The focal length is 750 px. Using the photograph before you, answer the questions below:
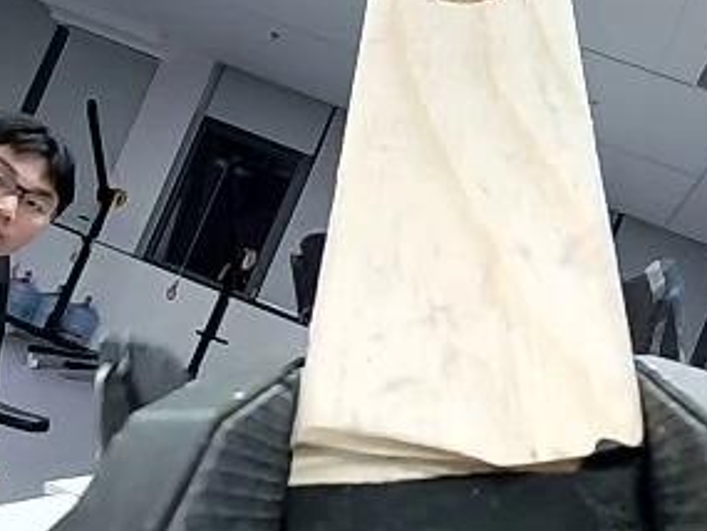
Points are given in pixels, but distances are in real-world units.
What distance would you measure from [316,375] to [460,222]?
2.8 cm

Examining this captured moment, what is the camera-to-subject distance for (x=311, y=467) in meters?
0.082

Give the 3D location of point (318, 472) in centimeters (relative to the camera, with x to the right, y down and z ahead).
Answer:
(-0.4, 2.3, 8.2)

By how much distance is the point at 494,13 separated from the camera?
0.122 metres

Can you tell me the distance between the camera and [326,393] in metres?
0.085

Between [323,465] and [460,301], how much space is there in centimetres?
2.5

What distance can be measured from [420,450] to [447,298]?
0.066ft

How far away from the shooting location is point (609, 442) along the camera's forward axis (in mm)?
76

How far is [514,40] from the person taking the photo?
0.118 meters

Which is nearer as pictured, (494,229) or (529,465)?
(529,465)

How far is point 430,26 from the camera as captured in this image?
122 mm

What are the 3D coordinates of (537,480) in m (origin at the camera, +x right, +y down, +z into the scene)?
(0.019, 0.023, 0.076)

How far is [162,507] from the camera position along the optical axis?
62mm

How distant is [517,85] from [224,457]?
0.071 metres

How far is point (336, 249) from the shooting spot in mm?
99

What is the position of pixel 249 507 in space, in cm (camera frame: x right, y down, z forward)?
(-1.0, 2.3, 7.3)

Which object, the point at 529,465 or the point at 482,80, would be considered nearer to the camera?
the point at 529,465

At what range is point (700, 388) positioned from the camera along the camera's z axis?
0.072 meters

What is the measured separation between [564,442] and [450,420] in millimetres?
13
